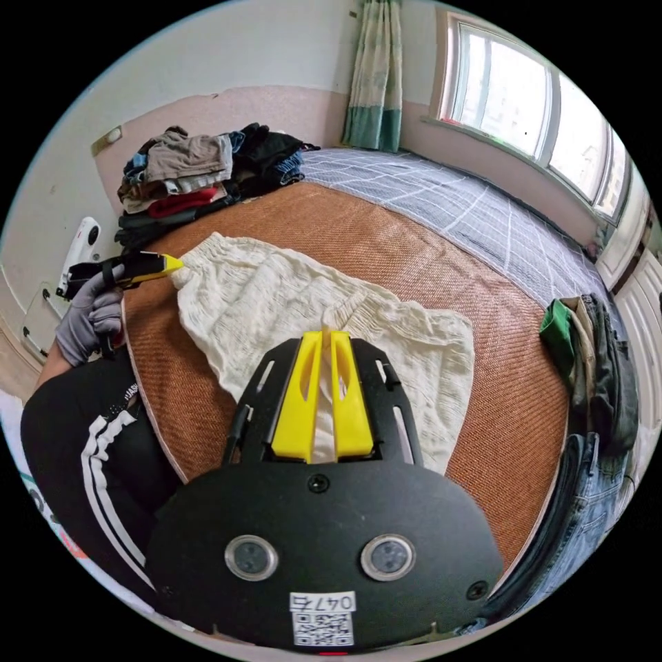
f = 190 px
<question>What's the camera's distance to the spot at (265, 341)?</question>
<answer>About 248 mm.</answer>
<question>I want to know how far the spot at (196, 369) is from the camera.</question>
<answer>About 231 mm.</answer>
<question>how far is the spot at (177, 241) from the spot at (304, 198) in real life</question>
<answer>About 404 mm.</answer>
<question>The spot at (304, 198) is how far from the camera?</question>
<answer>About 522 mm.</answer>
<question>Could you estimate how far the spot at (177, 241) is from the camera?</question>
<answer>About 401 mm.</answer>
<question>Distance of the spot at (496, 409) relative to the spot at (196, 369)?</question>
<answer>About 445 mm.</answer>
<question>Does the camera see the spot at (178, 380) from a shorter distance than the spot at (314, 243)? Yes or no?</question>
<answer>Yes.</answer>
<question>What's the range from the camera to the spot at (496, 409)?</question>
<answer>About 221 mm.</answer>
